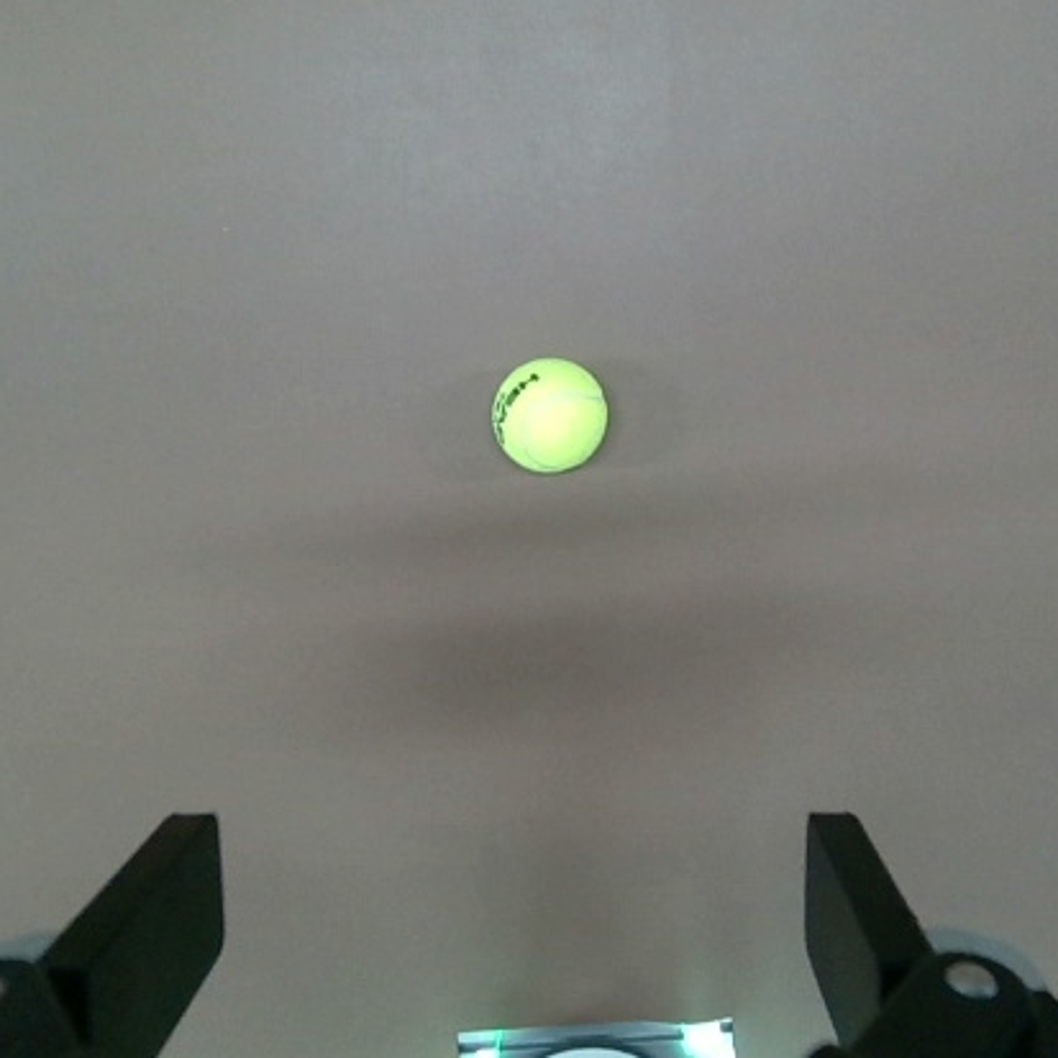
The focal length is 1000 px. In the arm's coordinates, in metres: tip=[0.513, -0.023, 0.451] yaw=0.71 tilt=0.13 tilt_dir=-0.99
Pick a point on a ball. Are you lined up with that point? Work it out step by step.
Ball: at (552, 403)
Going straight down, the gripper lands at: (572, 409)
Offset right in the picture ≈ -0.011 m
Offset up in the picture ≈ 0.004 m
Picture right, in the arm's axes = (cos(yaw), sin(yaw)) = (cos(0.71), sin(0.71)) = (0.758, 0.652)
Picture up, in the arm's axes = (-sin(yaw), cos(yaw)) = (-0.652, 0.758)
Move = offset right × picture right + offset up × picture up = -0.011 × (0.758, 0.652) + 0.004 × (-0.652, 0.758) = (-0.011, -0.004) m
Target = tip + move = (0.513, -0.023) + (-0.011, -0.004) = (0.502, -0.027) m
Length of the move = √((-0.011)² + (-0.004)²) = 0.012 m
Lined up (within 0.02 m)? 0.012 < 0.02, so yes
